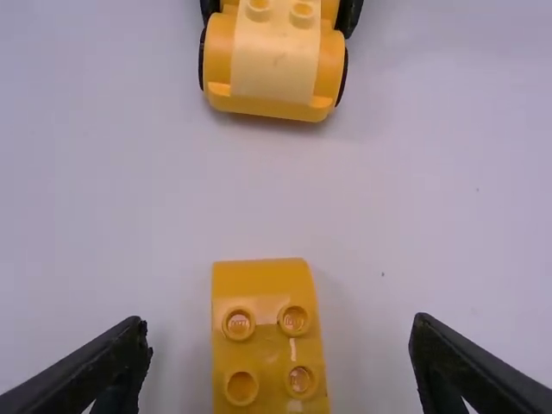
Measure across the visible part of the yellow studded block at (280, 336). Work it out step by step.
True span ≈ 3.1 cm
Opposite edges: (211, 339), (320, 335)
Apparent span = √((320 - 211)² + (339 - 335)²) = 109 px
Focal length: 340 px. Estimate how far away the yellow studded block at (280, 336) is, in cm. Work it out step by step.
Depth = focal length × true span / apparent span = 340 × 3.1 / 109 = 9.7 cm
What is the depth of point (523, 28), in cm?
20.6
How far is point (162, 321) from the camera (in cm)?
11.7
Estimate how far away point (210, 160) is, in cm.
14.5
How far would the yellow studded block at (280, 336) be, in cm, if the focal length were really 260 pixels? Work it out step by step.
Depth = focal length × true span / apparent span = 260 × 3.1 / 109 = 7.4 cm
